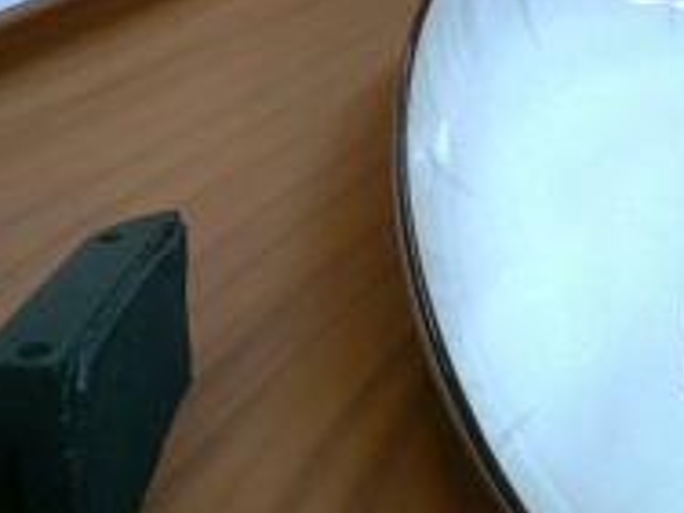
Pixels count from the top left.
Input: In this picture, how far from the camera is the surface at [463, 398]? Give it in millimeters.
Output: 115 millimeters
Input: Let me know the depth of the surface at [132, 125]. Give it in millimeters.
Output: 146 millimeters
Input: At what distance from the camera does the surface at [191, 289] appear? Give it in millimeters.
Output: 139 millimeters
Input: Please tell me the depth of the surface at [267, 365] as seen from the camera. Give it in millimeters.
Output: 139 millimeters
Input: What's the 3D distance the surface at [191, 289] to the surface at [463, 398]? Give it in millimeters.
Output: 53 millimeters
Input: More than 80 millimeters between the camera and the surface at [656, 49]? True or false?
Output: True
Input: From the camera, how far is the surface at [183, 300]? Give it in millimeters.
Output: 100 millimeters
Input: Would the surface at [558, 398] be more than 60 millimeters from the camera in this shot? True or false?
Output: True
